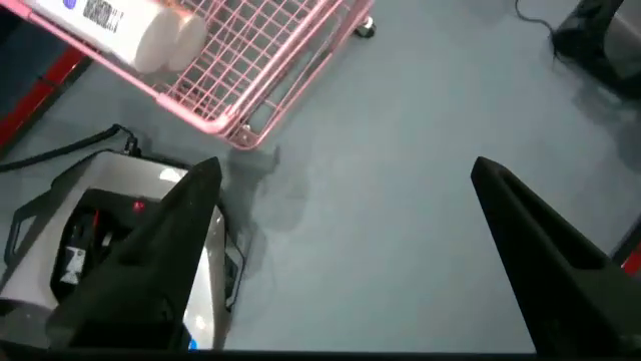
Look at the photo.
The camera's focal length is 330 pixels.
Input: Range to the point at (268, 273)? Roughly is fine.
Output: 1113 millimetres
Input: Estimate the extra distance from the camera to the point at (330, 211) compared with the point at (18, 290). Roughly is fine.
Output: 316 millimetres
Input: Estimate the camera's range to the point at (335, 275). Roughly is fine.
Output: 1147 millimetres
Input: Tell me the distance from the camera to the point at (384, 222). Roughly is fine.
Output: 1154 millimetres
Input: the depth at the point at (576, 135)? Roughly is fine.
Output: 1243 millimetres
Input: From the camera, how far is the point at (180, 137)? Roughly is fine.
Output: 1033 millimetres
